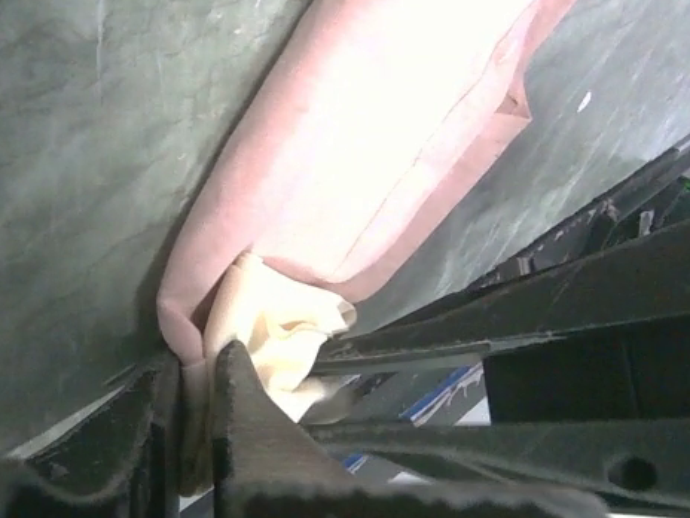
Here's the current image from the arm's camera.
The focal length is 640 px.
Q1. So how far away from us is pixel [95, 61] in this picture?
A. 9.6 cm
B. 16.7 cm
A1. A. 9.6 cm

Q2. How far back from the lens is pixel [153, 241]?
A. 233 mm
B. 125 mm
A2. B. 125 mm

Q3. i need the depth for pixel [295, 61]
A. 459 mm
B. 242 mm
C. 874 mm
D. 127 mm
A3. D. 127 mm

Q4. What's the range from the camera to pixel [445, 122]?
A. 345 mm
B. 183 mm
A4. B. 183 mm

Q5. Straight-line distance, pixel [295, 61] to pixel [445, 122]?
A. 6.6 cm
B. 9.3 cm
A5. A. 6.6 cm

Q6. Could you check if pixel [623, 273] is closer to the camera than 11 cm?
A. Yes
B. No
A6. B. No

